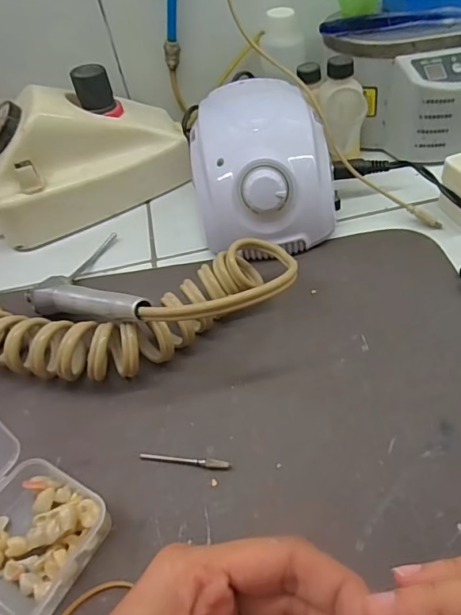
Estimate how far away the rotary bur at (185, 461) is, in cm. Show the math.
Opposite edges: (139, 456), (230, 466)
Physical size ≈ 4.8 cm
Apparent size = sqrt((230 - 139)^2 + (466 - 456)^2) = 92 px
Focal length ≈ 460 px
Depth = focal length * physical size / apparent size = 460 * 4.8 / 92 = 24.0 cm
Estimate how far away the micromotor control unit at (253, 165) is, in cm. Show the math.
Opposite edges: (287, 81), (287, 251)
Physical size ≈ 13.0 cm
Apparent size = 251 - 81 = 170 px
Depth = focal length * physical size / apparent size = 460 * 13.0 / 170 = 35.2 cm
